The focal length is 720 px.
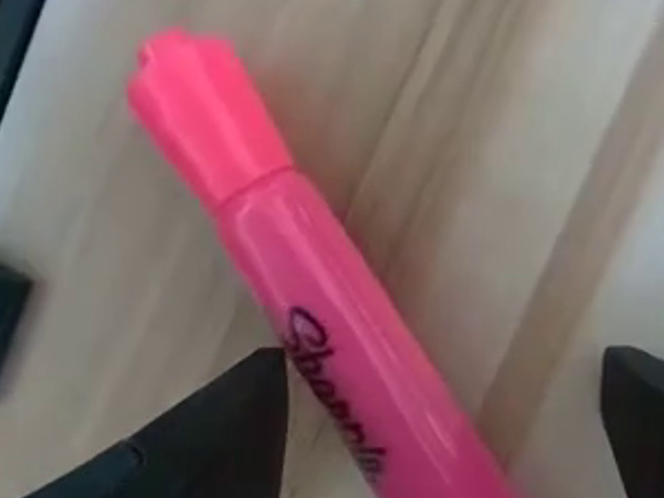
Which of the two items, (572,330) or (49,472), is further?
(49,472)

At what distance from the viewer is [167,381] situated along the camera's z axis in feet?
0.371

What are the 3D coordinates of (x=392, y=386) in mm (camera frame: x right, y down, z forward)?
(8, 17, 88)

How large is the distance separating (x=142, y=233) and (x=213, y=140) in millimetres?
28

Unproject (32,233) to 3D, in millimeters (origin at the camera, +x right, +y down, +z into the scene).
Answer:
(-47, -2, 117)

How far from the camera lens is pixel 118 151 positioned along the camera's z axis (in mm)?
113

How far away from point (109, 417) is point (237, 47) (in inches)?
2.39

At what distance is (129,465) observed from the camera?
0.231ft

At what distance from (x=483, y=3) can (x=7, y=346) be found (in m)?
0.091

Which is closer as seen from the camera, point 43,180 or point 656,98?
point 656,98

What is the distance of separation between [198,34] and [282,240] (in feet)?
0.129

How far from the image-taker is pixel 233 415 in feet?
0.270

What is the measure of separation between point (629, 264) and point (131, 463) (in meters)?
0.067

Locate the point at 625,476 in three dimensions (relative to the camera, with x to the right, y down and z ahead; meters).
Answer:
(0.040, 0.031, 0.095)

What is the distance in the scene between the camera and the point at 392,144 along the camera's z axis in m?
0.103

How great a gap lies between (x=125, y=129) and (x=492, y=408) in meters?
0.069

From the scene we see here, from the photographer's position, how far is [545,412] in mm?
99

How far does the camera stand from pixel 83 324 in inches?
4.56

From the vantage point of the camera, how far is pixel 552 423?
0.099 metres

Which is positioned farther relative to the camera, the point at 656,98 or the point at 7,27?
the point at 7,27

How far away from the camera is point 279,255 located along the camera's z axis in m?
0.089
